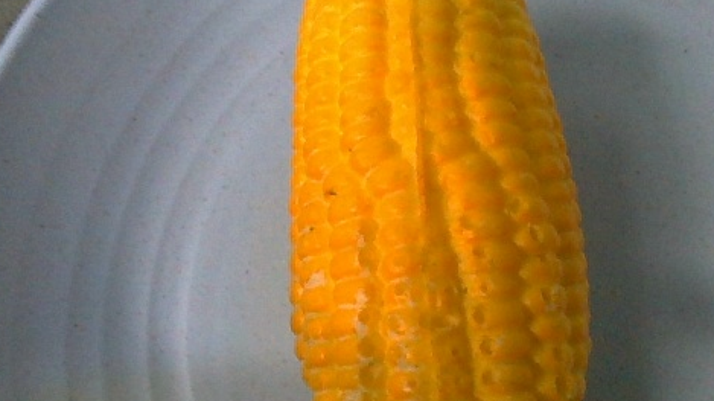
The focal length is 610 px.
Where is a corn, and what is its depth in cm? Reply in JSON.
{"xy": [440, 290], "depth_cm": 7.2}
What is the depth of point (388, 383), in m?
0.072
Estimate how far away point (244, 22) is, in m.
0.121
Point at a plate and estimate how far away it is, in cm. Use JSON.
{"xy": [108, 394], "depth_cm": 11.3}
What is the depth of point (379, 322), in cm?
7.3
